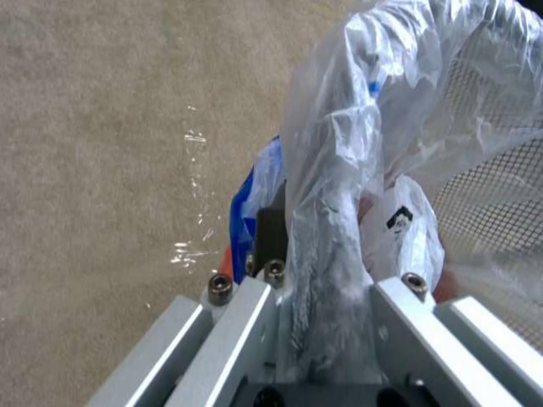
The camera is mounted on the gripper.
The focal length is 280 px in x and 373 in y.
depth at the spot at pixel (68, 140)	437 mm
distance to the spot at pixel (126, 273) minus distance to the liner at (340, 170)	303 mm
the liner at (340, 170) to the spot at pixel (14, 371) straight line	426 mm
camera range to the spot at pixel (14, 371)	324 mm
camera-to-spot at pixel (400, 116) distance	142 mm
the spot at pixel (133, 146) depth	479 mm
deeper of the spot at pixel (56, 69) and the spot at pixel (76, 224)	The spot at pixel (56, 69)
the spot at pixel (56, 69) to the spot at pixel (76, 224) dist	222 mm
